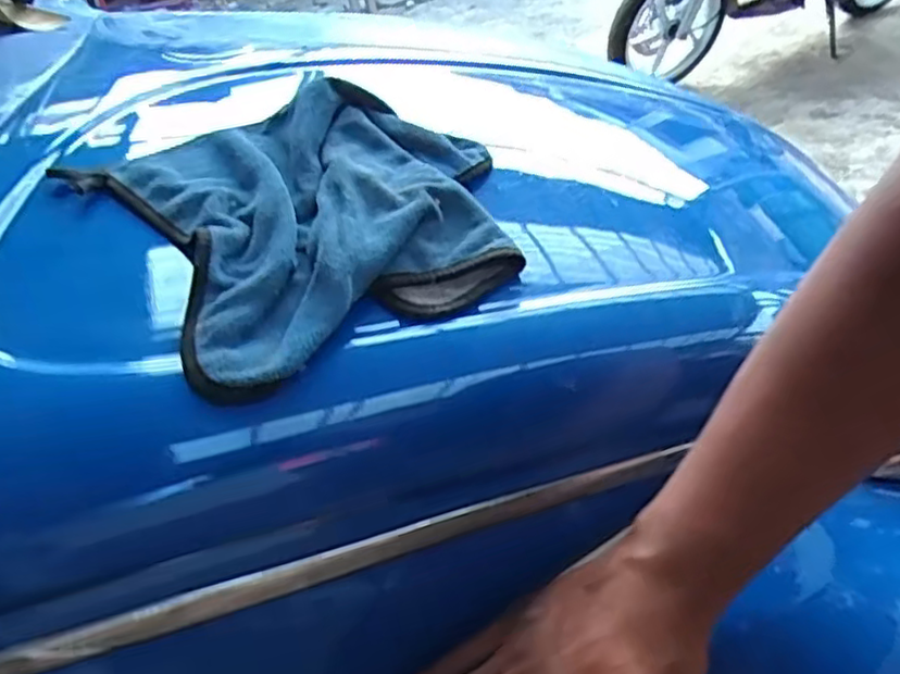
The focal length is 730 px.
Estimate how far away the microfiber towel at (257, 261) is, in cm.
50.9
